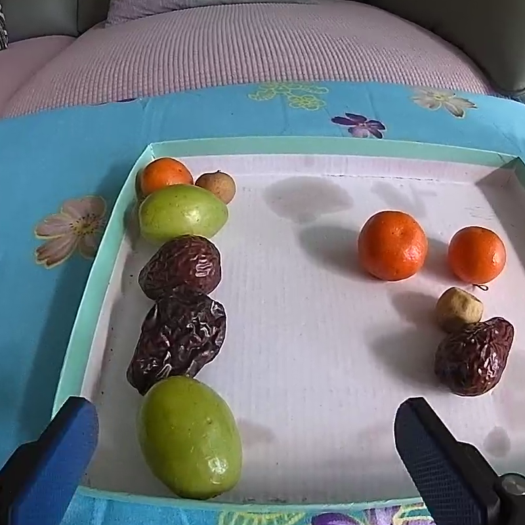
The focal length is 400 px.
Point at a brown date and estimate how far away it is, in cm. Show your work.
Location: (182, 268)
Edge pixels: (140, 270), (221, 261)
Size in the image = √((221 − 140)² + (270 − 261)²) = 81 px
True size ≈ 4.4 cm
Distance = focal length × true size ÷ size in the image = 400 × 4.4 ÷ 81 = 21.7 cm
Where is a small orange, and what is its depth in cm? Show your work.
Location: (165, 176)
Edge pixels: (137, 181), (186, 167)
Size in the image = √((186 − 137)² + (181 − 167)²) = 51 px
True size ≈ 3.4 cm
Distance = focal length × true size ÷ size in the image = 400 × 3.4 ÷ 51 = 26.7 cm
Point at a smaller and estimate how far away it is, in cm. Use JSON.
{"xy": [477, 254], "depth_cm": 19.8}
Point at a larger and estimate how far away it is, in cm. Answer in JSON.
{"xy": [394, 245], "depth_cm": 20.0}
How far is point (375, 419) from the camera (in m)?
0.174
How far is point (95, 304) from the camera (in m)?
0.198
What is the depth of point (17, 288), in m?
0.235
